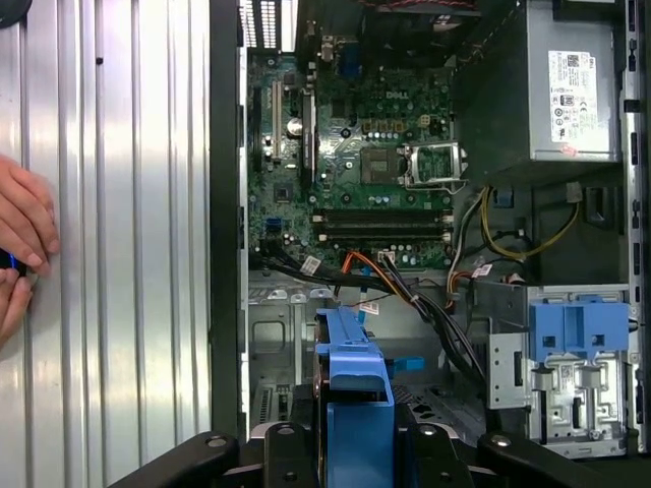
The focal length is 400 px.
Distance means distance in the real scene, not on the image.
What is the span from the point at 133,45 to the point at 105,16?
45 mm

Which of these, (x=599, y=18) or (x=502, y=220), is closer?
(x=599, y=18)

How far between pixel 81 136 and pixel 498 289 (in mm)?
474

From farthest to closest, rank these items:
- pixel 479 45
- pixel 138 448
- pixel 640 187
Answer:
1. pixel 138 448
2. pixel 479 45
3. pixel 640 187

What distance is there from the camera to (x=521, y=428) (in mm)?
338

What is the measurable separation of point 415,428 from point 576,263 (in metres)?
0.384

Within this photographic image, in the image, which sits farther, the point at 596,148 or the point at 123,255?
the point at 123,255

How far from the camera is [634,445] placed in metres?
0.335

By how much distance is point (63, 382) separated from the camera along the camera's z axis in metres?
0.445

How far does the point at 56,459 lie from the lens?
1.451 feet

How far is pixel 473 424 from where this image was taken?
0.384m

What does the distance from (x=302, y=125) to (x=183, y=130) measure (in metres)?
0.144

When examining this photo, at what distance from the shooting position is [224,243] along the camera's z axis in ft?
0.960

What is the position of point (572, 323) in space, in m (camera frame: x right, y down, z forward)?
(0.204, 0.061, 0.328)

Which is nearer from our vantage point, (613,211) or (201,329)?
(613,211)

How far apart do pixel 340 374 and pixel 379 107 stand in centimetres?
40.2

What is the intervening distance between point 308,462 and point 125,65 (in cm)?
50.6

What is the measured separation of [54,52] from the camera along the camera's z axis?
452 millimetres

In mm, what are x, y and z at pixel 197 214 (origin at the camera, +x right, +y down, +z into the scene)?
(-144, -41, 462)

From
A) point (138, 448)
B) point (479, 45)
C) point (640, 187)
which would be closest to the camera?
point (640, 187)

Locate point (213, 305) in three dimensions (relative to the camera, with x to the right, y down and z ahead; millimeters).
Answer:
(-80, 40, 291)

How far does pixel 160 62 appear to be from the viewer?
46.4 centimetres

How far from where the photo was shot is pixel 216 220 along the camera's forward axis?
0.292 meters
